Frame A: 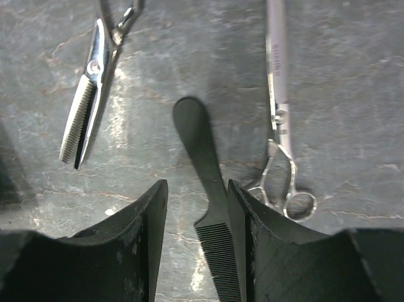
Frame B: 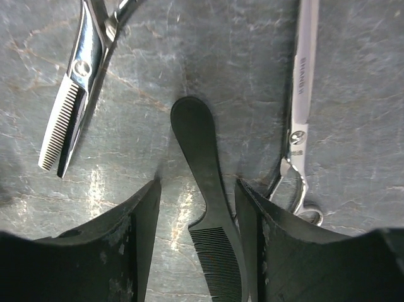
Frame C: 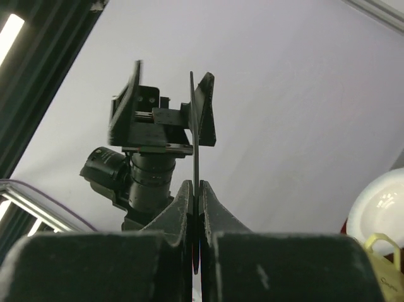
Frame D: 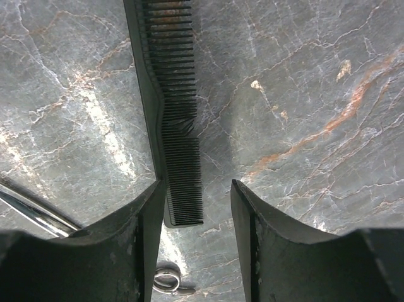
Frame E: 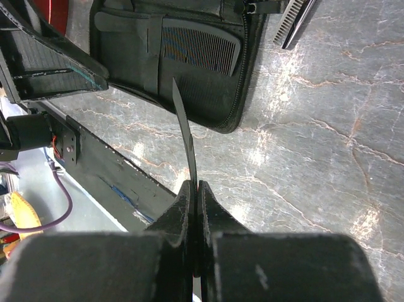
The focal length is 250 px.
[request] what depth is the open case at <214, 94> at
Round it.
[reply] Roughly 22cm.
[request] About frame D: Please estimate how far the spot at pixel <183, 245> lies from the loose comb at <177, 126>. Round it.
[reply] Around 10cm, point to point.
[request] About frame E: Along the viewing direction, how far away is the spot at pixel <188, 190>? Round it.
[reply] It's roughly 12cm from the lens.
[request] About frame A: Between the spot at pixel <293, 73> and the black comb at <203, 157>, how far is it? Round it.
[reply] ~7cm
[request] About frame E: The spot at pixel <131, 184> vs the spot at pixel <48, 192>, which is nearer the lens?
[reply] The spot at pixel <131, 184> is nearer.
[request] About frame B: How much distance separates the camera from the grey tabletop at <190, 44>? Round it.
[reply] Looks like 11cm.
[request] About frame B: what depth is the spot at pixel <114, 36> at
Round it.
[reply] Depth: 11cm.
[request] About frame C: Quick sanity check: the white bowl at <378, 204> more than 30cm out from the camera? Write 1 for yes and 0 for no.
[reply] 1
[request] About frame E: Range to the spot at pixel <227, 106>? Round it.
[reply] 21cm from the camera.
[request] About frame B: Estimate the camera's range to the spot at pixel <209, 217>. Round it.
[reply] 17cm, roughly.
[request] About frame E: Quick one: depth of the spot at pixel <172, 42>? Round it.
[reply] I'd estimate 23cm.
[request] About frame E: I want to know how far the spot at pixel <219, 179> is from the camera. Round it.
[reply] That's 25cm.
